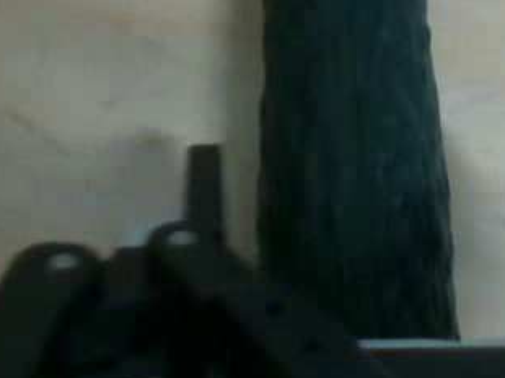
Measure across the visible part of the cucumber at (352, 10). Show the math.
True span ≈ 3.3 cm
Edges: (264, 16), (425, 6)
Span in pixels = √((425 − 264)² + (16 − 6)²) = 161 px
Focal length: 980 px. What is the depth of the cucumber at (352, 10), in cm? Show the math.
Depth = focal length × true span ÷ span in pixels = 980 × 3.3 ÷ 161 = 20.1 cm
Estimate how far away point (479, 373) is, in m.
0.114
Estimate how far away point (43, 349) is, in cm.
11.8
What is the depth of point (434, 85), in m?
0.199
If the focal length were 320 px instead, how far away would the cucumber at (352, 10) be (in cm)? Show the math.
Depth = focal length × true span ÷ span in pixels = 320 × 3.3 ÷ 161 = 6.6 cm
